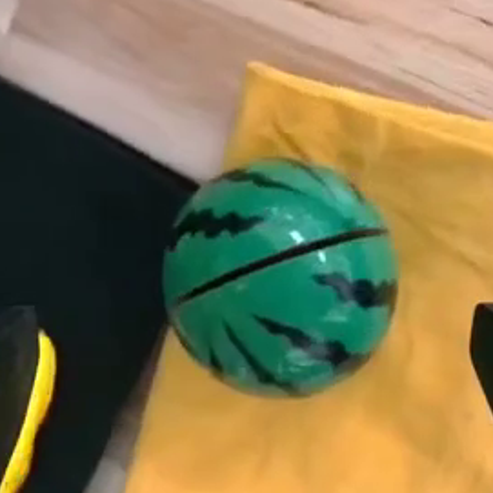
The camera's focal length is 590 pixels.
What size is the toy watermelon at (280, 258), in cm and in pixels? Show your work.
Real size ≈ 5.8 cm
Edge pixels: (280, 159), (280, 395)
Size in pixels = 395 - 159 = 236 px
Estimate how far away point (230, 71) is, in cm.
19.4
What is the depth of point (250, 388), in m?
0.146
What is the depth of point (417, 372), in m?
0.180
